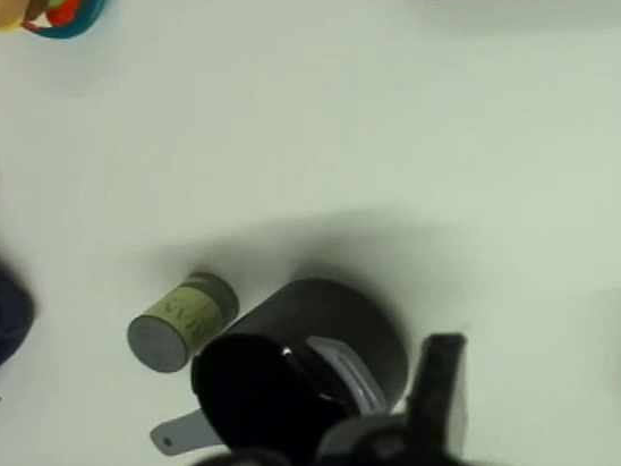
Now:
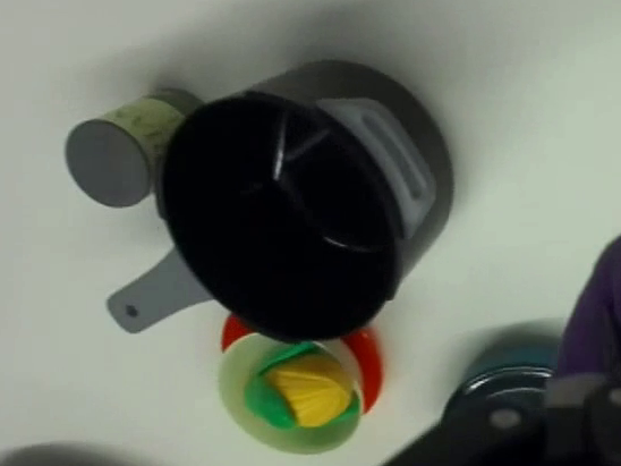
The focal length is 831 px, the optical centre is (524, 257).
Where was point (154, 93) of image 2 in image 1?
[193, 279]
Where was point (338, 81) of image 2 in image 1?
[325, 305]
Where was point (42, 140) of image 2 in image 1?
[106, 295]
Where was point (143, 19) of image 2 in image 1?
[187, 226]
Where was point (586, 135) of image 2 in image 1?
[507, 343]
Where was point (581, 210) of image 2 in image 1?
[504, 391]
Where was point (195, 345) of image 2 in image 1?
hidden
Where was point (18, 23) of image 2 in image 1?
[94, 215]
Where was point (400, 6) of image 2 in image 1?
[375, 243]
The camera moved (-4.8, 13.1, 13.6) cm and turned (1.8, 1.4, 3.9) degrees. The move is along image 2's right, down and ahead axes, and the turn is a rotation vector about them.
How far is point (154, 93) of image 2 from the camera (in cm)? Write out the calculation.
Match in image 1: (193, 279)
Lens distortion: small
Corrected for the turn = (193, 279) rotated by (-1.8, -1.4, -3.9) degrees = (172, 329)
Shift in y = 329 - 93 = 236 px
Pixels from centre = 329 - 257 = 72 px
Depth = (focal length * move down - pixels from centre * move ahead) / shift = (831 * 13.1 - 72 * 13.6) / 236 = (10886.1 - 979.2) / 236 = 9906.9 / 236 = 42.0 cm
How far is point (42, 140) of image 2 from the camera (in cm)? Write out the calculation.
Match in image 1: (106, 295)
Lens distortion: small
Corrected for the turn = (106, 295) rotated by (-1.8, -1.4, -3.9) degrees = (84, 351)
Shift in y = 351 - 140 = 211 px
Pixels from centre = 351 - 257 = 94 px
Depth = (focal length * move down - pixels from centre * move ahead) / shift = (831 * 13.1 - 94 * 13.6) / 211 = (10886.1 - 1278.4) / 211 = 9607.7 / 211 = 45.5 cm
